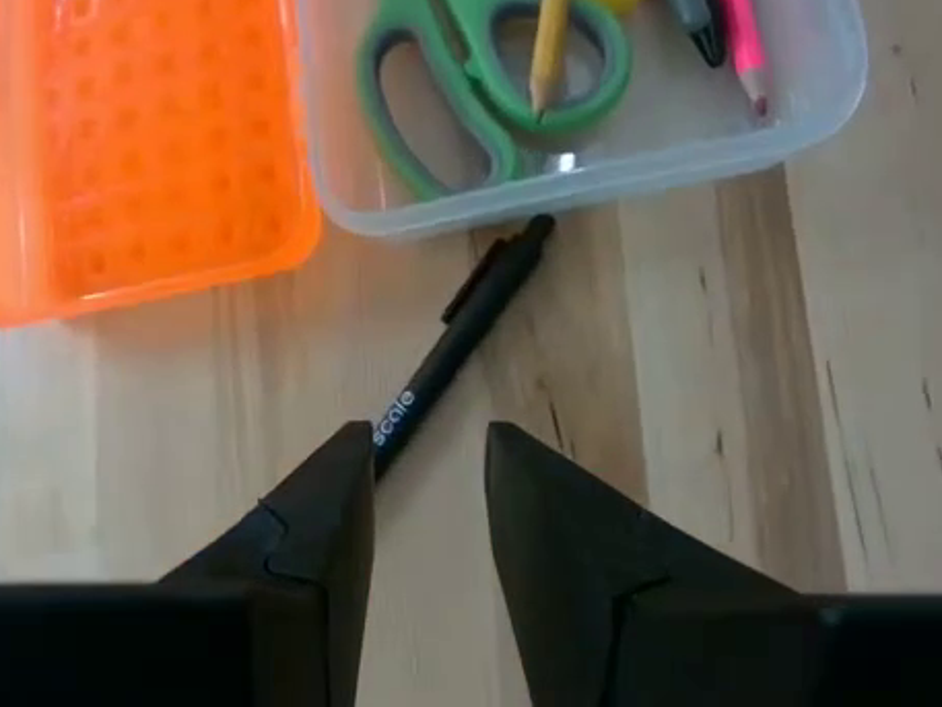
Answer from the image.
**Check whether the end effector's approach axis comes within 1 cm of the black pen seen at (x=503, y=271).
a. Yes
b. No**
b.

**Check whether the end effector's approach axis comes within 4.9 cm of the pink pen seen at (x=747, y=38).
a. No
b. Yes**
a.

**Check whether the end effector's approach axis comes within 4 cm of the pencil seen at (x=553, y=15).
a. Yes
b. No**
b.

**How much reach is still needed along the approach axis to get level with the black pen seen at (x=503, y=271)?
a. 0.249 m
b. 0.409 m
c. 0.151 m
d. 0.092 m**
d.

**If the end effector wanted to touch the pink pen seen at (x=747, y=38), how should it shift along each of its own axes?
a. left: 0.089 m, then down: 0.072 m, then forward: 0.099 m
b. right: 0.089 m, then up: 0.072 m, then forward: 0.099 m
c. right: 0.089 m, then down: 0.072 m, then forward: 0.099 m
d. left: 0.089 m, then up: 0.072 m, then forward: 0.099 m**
b.

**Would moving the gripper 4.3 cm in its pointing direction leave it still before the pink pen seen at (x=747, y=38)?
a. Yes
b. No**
a.

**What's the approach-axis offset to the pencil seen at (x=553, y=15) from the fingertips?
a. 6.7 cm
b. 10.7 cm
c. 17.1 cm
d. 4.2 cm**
b.

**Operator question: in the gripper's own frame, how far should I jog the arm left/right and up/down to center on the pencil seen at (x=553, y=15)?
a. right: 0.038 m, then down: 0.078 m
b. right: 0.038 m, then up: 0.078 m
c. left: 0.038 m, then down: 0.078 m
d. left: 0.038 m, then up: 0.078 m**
b.

